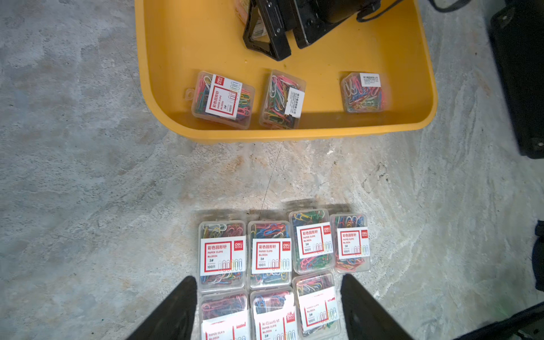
The approach depth from the fingertips to the yellow tray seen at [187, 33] is about 10 inches.
Measured left/right from the fingertips, the yellow tray sits 4 inches left.
